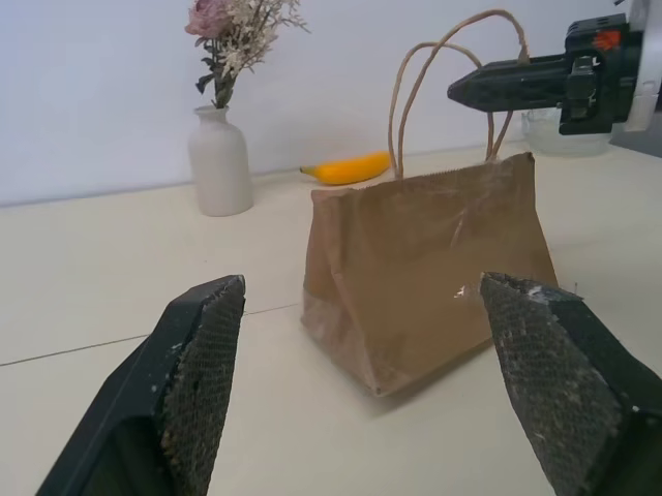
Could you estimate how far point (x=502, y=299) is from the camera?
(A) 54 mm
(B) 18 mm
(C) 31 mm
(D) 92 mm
D
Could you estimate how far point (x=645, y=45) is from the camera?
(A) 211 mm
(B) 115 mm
A
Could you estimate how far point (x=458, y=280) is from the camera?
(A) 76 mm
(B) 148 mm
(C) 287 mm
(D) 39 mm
C
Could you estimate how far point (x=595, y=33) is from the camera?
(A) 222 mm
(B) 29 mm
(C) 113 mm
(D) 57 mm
A
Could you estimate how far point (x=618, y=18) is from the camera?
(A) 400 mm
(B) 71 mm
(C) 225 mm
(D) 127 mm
C
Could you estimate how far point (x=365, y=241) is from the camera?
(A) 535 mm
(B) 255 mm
B
